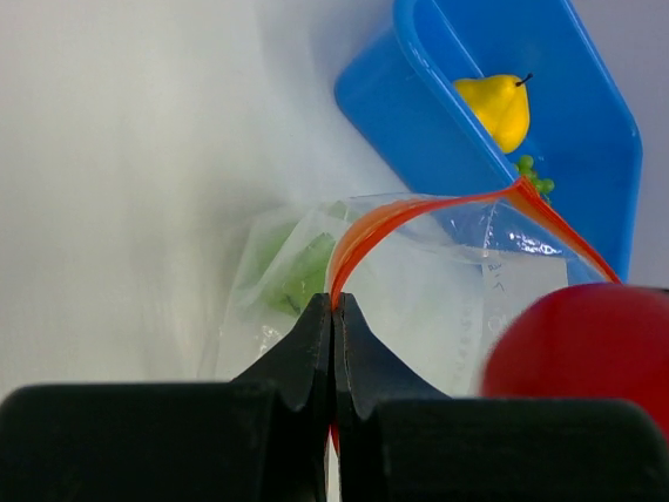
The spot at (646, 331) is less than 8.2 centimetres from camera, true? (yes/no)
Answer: No.
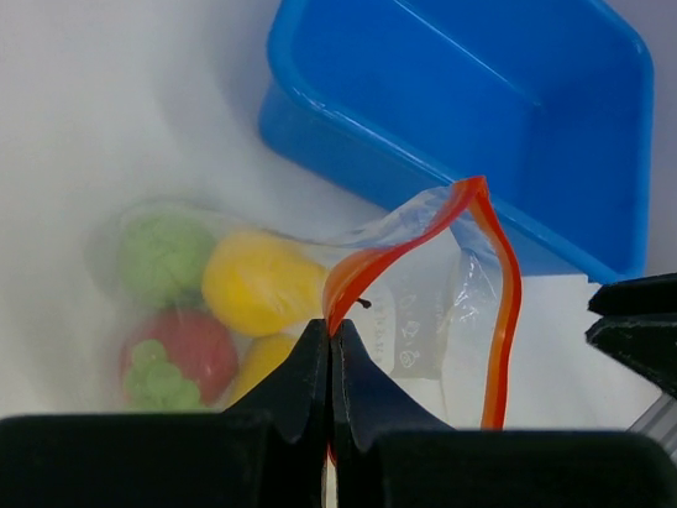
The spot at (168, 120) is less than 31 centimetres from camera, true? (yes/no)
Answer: No.
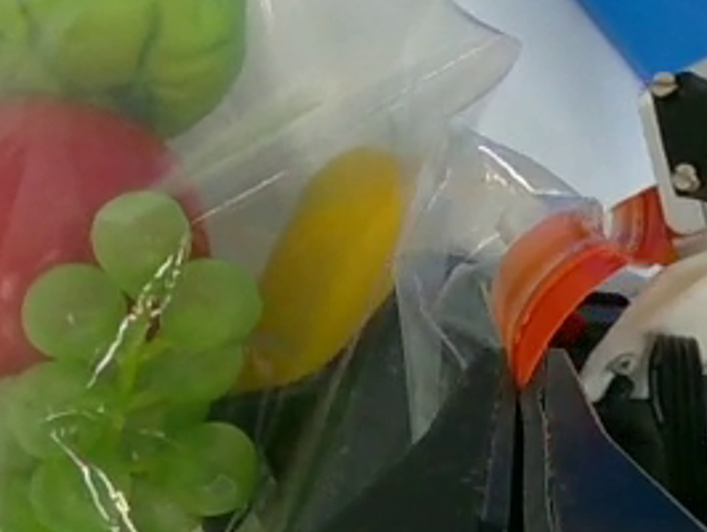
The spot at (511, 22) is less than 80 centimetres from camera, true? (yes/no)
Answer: Yes.
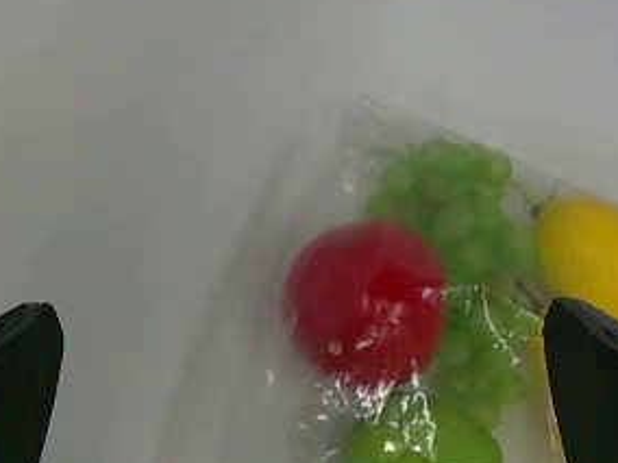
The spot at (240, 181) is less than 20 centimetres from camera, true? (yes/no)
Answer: No.
